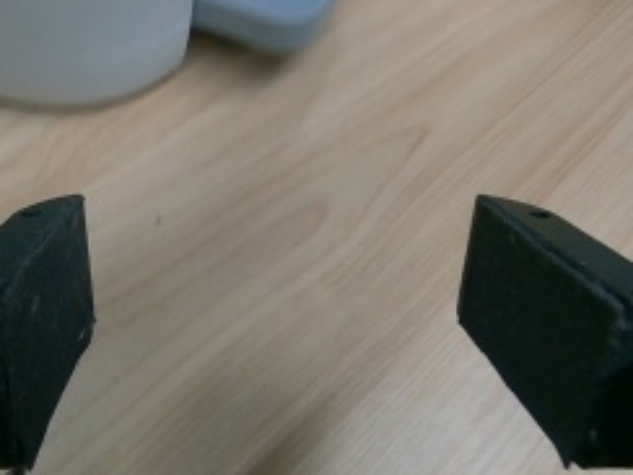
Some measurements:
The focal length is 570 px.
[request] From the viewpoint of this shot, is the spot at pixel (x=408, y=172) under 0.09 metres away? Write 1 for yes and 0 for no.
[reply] 0
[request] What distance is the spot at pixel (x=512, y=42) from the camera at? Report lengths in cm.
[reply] 22.6 centimetres
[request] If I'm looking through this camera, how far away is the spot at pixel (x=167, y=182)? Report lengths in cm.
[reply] 15.9 centimetres
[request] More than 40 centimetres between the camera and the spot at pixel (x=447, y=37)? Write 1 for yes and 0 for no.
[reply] 0
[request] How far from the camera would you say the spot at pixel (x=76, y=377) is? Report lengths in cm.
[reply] 12.7 centimetres
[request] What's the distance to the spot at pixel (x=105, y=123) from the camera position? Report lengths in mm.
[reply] 164 millimetres
